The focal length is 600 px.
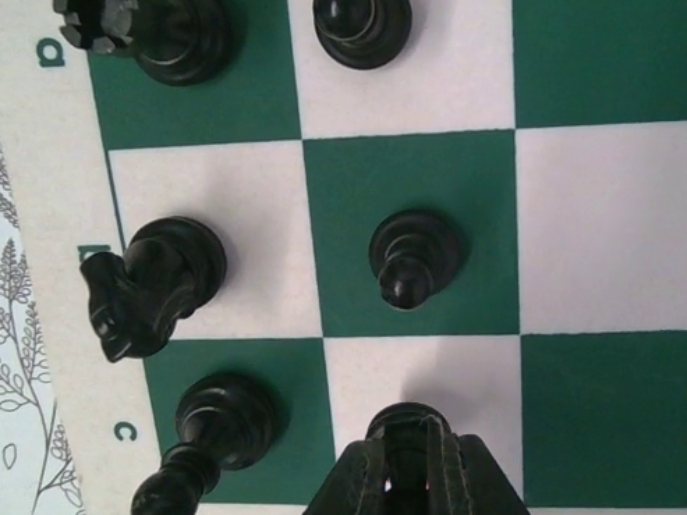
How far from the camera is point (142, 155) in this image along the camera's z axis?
11.4 centimetres

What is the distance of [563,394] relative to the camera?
109 mm

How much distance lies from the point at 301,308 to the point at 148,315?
3.0 cm

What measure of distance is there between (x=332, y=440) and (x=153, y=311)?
1.84 inches

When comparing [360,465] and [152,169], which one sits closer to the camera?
[360,465]

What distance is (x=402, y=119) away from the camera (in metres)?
0.10

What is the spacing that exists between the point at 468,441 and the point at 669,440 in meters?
0.05

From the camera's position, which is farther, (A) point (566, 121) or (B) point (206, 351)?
(B) point (206, 351)

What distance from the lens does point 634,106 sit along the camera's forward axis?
9.5cm

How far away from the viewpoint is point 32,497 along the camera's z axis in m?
0.14

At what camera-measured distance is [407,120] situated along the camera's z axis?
0.10 meters

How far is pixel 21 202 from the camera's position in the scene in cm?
12.1

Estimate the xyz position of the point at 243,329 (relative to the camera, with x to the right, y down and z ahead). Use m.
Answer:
(-0.019, 0.014, 0.119)

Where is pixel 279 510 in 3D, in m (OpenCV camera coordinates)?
(-0.013, 0.053, 0.127)

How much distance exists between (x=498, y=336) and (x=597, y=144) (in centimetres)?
3.8

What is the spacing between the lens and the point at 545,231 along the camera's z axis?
0.336ft

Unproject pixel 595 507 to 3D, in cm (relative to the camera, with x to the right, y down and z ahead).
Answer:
(5.0, 5.0, 11.3)

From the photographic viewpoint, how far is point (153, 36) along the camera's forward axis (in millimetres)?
88

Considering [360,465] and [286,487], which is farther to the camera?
[286,487]

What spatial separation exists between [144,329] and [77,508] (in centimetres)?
7.2

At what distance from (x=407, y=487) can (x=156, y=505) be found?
38mm
